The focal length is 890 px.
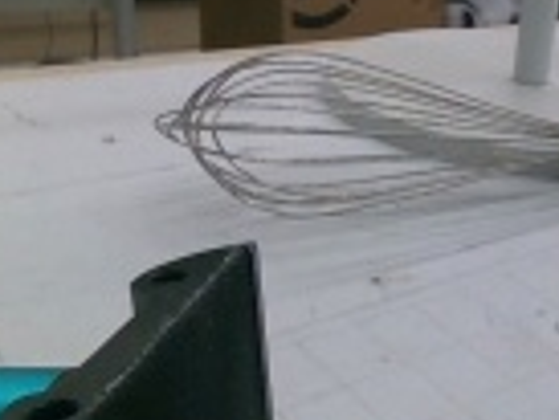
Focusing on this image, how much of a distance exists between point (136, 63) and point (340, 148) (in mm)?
152

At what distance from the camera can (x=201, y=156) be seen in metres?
0.366

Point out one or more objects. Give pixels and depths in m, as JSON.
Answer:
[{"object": "whisk", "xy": [463, 140], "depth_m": 0.373}]

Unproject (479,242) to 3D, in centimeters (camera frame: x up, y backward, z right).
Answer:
(-1.1, -30.9, 7.0)

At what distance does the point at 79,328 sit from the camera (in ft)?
0.854

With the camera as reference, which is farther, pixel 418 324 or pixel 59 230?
pixel 59 230

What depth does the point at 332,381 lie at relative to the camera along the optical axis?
0.235 meters

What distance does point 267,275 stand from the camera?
28.7 centimetres

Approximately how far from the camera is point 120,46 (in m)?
2.049

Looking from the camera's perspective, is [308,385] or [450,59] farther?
[450,59]

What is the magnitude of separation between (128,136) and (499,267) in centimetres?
17.5

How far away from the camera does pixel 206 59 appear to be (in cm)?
50.7

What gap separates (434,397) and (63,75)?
30.1 centimetres

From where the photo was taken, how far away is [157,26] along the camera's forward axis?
2.695 m

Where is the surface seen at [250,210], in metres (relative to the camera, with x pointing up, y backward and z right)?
(0.000, -0.331, -0.009)

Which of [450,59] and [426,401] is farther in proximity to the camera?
[450,59]

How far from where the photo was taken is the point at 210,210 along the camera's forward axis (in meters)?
0.330

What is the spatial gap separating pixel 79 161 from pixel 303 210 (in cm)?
9.3
